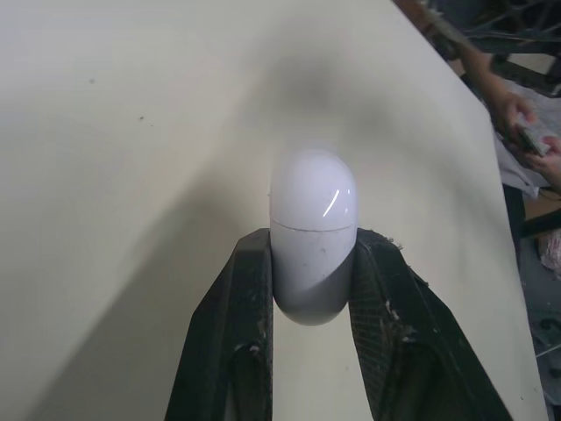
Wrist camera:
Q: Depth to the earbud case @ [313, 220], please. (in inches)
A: approximately 2.9 in
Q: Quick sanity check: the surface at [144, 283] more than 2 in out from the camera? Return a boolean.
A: true
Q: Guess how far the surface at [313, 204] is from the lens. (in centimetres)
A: approximately 7.3 cm
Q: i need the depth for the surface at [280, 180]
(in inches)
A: approximately 3.0 in
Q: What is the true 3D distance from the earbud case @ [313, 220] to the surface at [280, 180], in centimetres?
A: approximately 1.2 cm
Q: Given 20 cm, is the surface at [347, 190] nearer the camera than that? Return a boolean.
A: true
